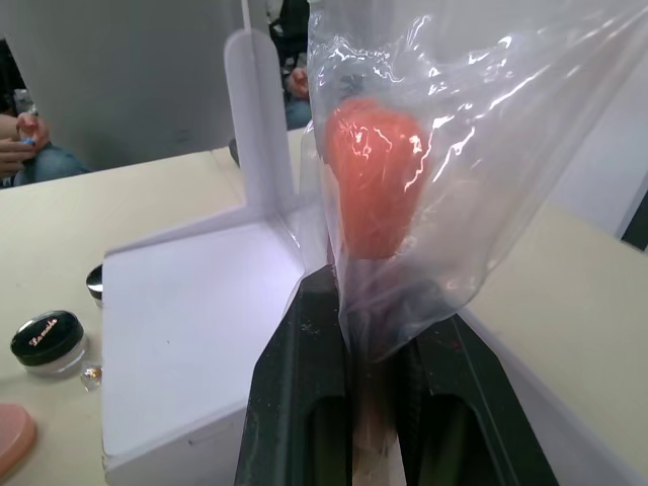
> Camera-to-black compact at (x=48, y=337) range in cm?
33.2 centimetres.
> Could you work out the distance between the black compact at (x=48, y=337) and the spot at pixel (x=266, y=174) in cm?
23.5 centimetres.
> How far would I have to move to get from the spot at pixel (x=300, y=294) to the spot at pixel (x=54, y=431) in a straight line in cm?
32.4 centimetres.
> Which is nearer to us in this shot, the spot at pixel (x=109, y=309) or the spot at pixel (x=261, y=183)?
The spot at pixel (x=109, y=309).
> What distance is the spot at pixel (x=133, y=317) from the camera at in cm?
22.9 centimetres.
> Tell me which of the spot at pixel (x=237, y=90) and the spot at pixel (x=54, y=431) sits nearer to the lens.
The spot at pixel (x=237, y=90).
> Is the spot at pixel (x=300, y=294) out past 16 centimetres from the camera?
No.
